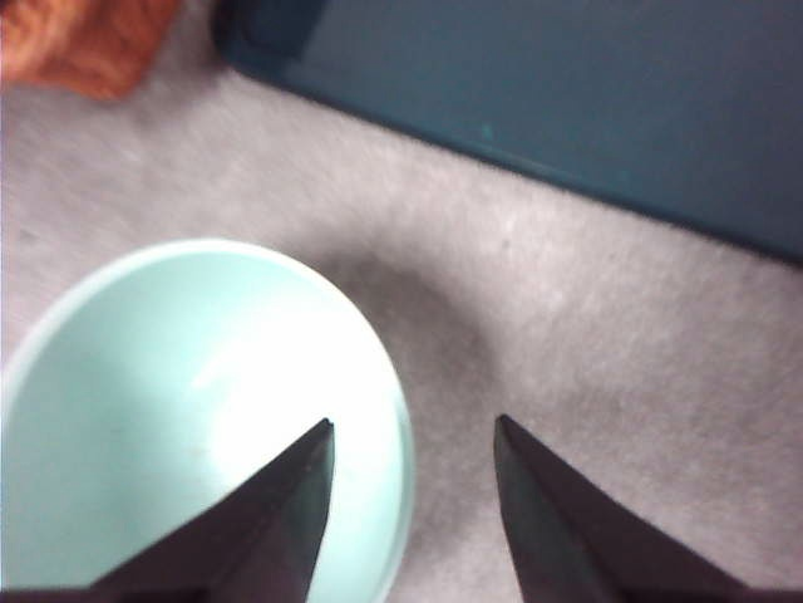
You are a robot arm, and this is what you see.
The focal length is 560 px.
Prompt: Should someone behind the camera, looking the same way, grab the dull orange-brown fruit at <90, 47> with their left or right hand to avoid reaching across their body?
Response: left

Prompt: To nudge the dull orange-brown fruit at <90, 47> with the gripper, which way should the gripper head, right or left, from the camera's view?
Response: left

